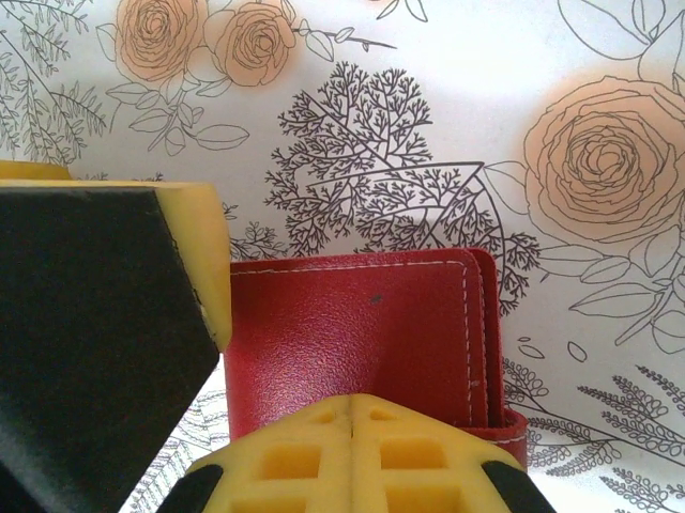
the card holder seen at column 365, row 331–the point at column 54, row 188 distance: 6.9 cm
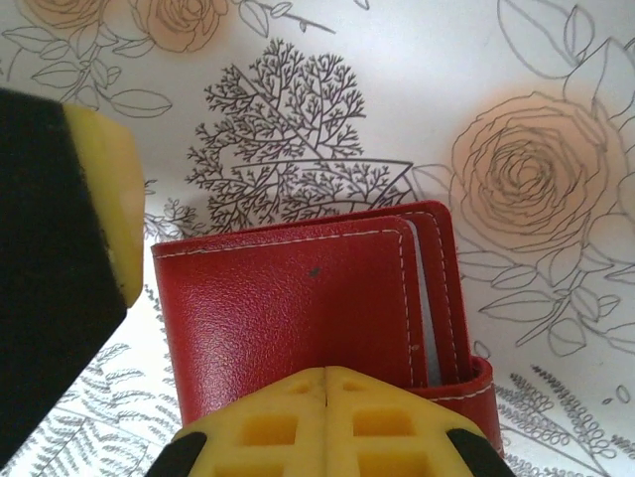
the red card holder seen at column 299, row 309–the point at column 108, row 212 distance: 4.8 cm
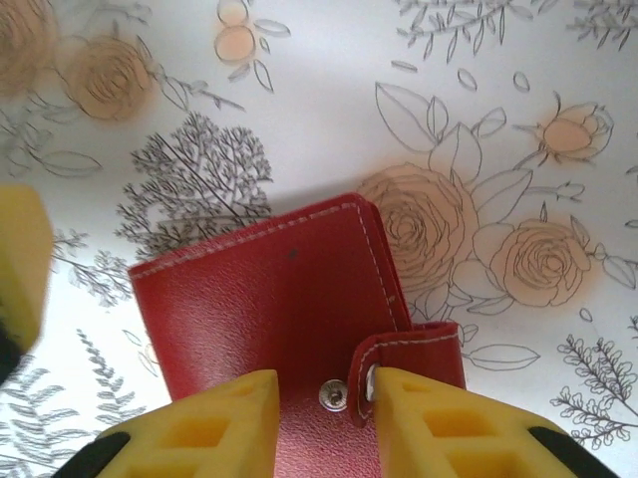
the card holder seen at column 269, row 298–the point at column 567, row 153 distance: 9.6 cm
